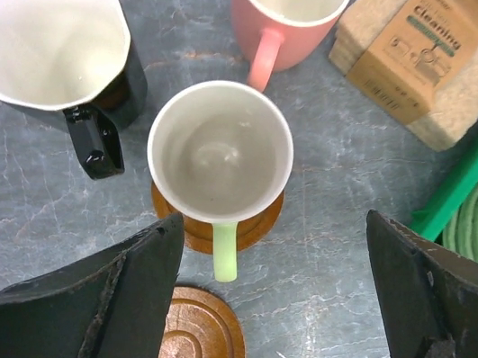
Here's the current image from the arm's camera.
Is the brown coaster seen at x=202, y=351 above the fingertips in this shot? No
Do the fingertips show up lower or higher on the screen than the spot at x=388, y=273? Higher
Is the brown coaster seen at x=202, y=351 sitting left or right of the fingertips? Left
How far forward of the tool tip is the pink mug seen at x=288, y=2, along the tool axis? Around 23.4 centimetres
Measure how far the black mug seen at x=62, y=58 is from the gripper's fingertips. Around 22.5 centimetres
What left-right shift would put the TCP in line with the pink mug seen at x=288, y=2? Right 1.1 centimetres
